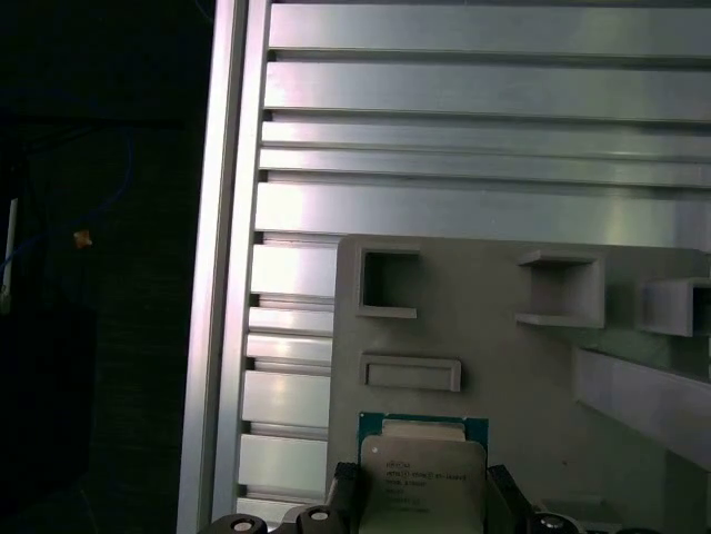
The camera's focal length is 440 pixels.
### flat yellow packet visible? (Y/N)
N.

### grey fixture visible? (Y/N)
Y.

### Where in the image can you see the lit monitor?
Lit monitor not visible.

